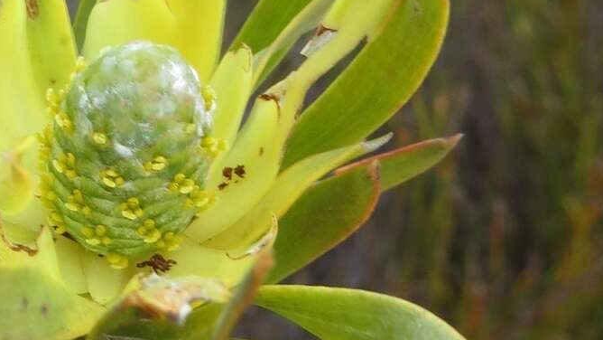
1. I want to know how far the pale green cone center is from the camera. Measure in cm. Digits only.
17
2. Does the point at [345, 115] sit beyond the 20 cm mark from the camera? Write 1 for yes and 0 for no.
0
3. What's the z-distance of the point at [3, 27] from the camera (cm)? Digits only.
19
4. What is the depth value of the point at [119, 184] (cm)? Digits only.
17
